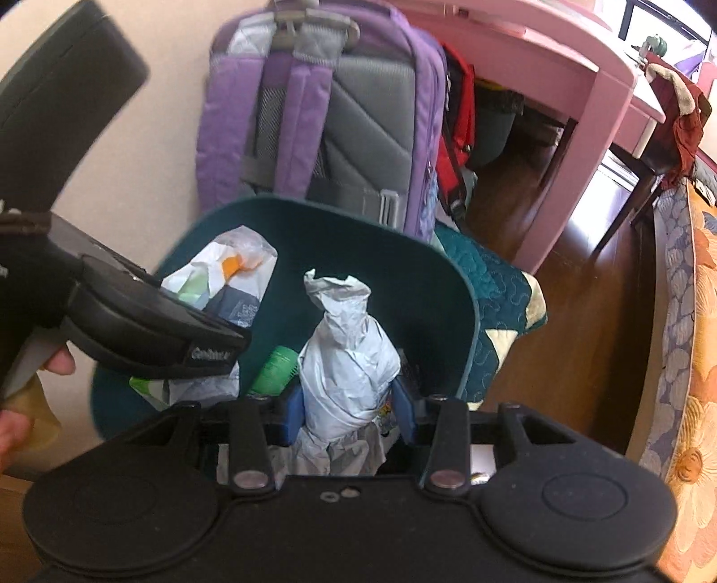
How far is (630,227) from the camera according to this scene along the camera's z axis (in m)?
1.113

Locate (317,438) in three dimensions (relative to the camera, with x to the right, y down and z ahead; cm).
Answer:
(-1.4, 5.4, 12.7)

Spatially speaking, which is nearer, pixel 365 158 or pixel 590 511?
pixel 590 511

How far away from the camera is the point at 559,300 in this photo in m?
0.956

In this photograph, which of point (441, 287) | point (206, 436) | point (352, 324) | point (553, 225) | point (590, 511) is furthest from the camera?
point (553, 225)

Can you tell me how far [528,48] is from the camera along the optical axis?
12.68 inches

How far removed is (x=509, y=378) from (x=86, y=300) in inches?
37.26

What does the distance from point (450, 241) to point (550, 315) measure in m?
0.594

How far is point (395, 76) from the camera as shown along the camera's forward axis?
0.247 m

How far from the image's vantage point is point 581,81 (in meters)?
0.303

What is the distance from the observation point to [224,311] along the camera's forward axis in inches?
6.94

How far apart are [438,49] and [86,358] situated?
681 millimetres

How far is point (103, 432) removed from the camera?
15.9 centimetres

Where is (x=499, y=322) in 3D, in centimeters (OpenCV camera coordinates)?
(23.8, 2.8, 50.0)

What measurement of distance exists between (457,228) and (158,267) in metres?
0.523

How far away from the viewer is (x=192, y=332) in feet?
0.318

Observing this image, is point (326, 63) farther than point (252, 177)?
No

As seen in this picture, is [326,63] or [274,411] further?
[326,63]

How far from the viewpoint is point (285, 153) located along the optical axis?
32.6 centimetres

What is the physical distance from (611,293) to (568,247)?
0.245 m

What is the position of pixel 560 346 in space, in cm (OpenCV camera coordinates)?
(64.4, 12.8, 87.7)

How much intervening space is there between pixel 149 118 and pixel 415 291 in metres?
0.405

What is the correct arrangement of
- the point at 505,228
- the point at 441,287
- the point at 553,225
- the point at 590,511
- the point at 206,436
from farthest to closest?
1. the point at 505,228
2. the point at 553,225
3. the point at 441,287
4. the point at 206,436
5. the point at 590,511
